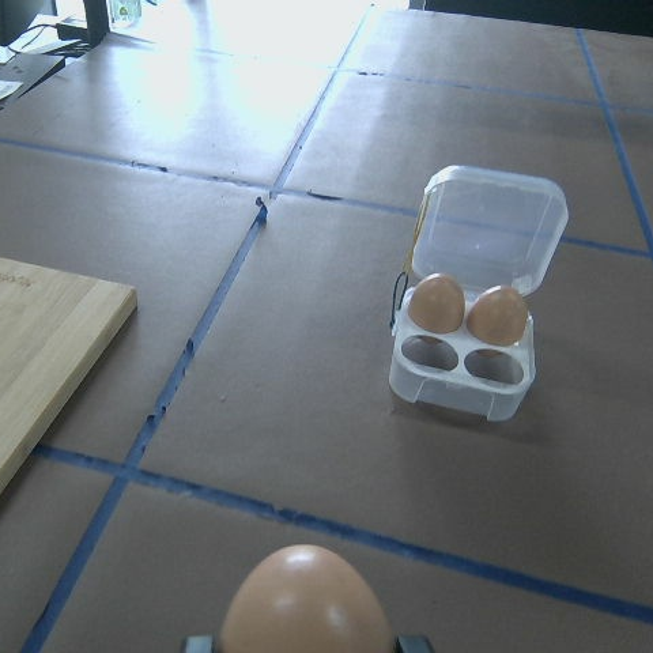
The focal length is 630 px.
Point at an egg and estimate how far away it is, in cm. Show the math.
Pixel: (305, 601)
Opposite edges: (233, 599), (376, 599)
Size in the image = 376 - 233 = 143 px
True size ≈ 3.8 cm
Distance from the camera = focal length · true size / size in the image = 630 · 3.8 / 143 = 16.7 cm
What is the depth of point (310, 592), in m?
0.162
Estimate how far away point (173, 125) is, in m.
0.836
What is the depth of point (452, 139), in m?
0.841
